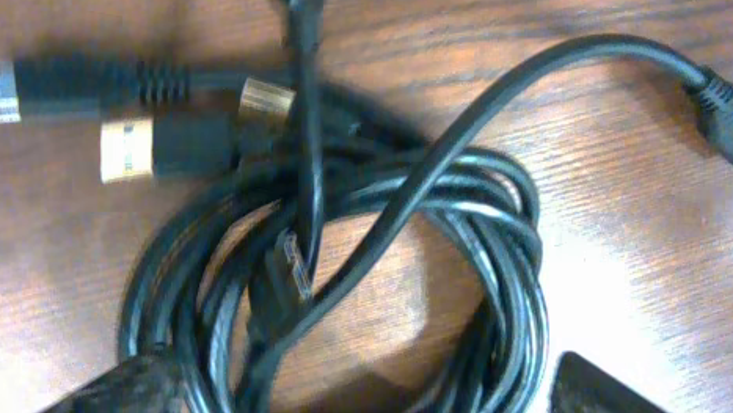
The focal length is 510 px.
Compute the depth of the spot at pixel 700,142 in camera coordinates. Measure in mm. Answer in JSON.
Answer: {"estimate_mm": 177}
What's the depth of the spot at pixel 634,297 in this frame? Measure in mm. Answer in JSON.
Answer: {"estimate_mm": 183}
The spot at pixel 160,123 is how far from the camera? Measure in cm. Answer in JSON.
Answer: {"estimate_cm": 13.2}
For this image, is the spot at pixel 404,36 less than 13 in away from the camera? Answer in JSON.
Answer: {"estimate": true}
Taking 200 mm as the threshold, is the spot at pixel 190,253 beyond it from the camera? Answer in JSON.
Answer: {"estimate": false}
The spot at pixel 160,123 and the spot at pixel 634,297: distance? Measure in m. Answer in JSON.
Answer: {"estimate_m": 0.168}
